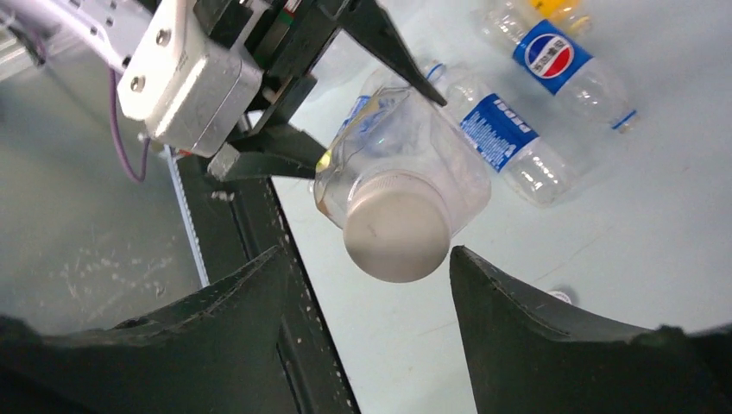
If the bottle seen at x=575, y=77 tows the white cap seen at x=397, y=228 behind it, which way is the pair heading in the image, left or right? Answer: right
Which direction should the bottle seen at x=575, y=77 be pushed, toward the camera or away from the camera, so it ends up the same distance from the lens as the white cap seen at x=397, y=228? Answer: toward the camera
Rotate the picture so its left edge becomes the top. Is the white cap seen at x=397, y=228 now below or above the bottle seen at x=575, y=77? Answer: above
